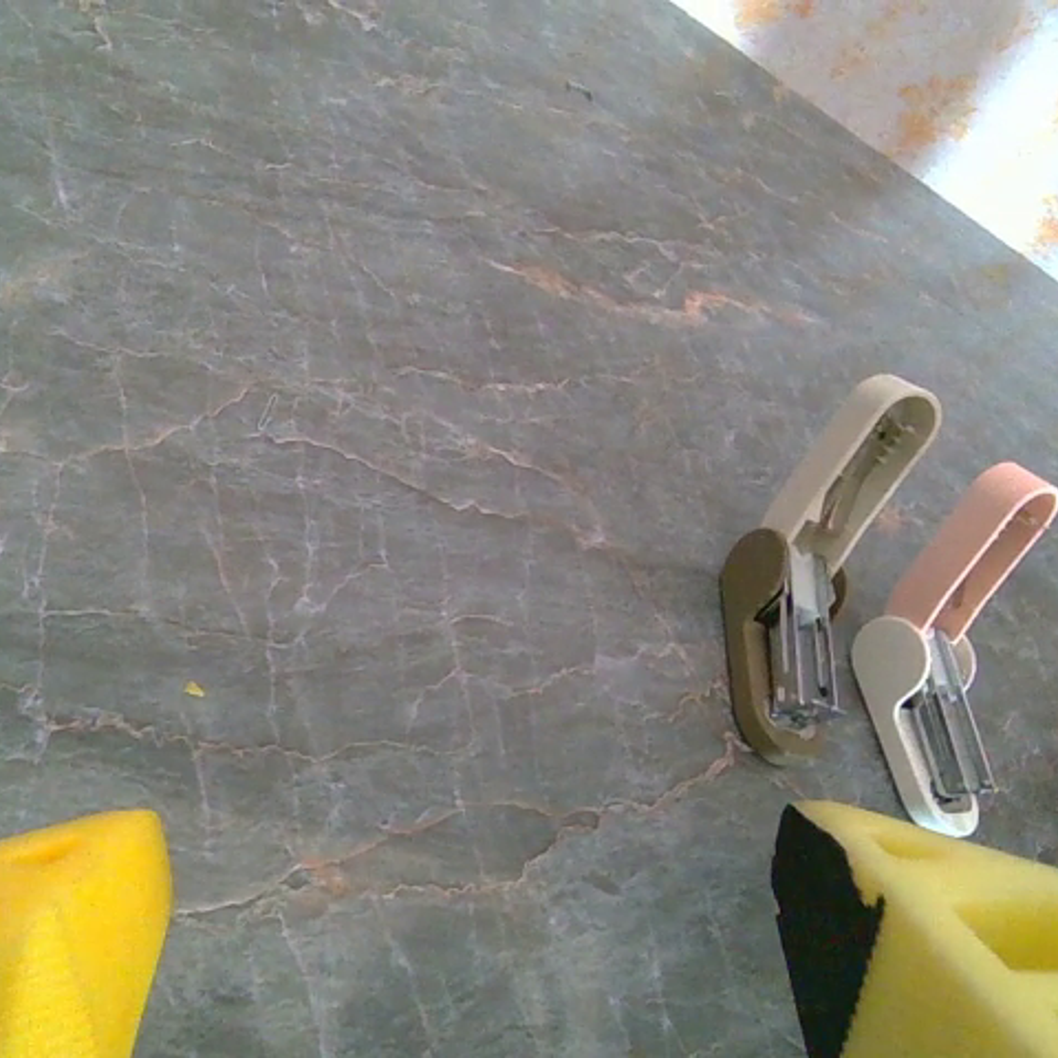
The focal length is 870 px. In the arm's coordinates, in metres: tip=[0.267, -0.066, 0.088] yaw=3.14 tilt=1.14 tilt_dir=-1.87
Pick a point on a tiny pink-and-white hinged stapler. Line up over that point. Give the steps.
Tiny pink-and-white hinged stapler: pixel (913, 655)
Where the gripper would land: (234, 951)
Error right in the image ≈ 0.190 m
Error up in the image ≈ 0.091 m
Image right, in the arm's axes = (cos(yaw), sin(yaw)) = (cos(3.14), sin(3.14)) = (-1.000, 0.002)
Image up, in the arm's axes = (-sin(yaw), cos(yaw)) = (-0.002, -1.000)
Move = error right × image right + error up × image up = 0.190 × (-1.000, 0.002) + 0.091 × (-0.002, -1.000) = (-0.190, -0.091) m
Target = tip + move = (0.267, -0.066) + (-0.190, -0.091) = (0.077, -0.157) m
Length of the move = √((-0.190)² + (-0.091)²) = 0.211 m
Lined up before the move (within 0.02 m)? 0.211 ≥ 0.02, so no
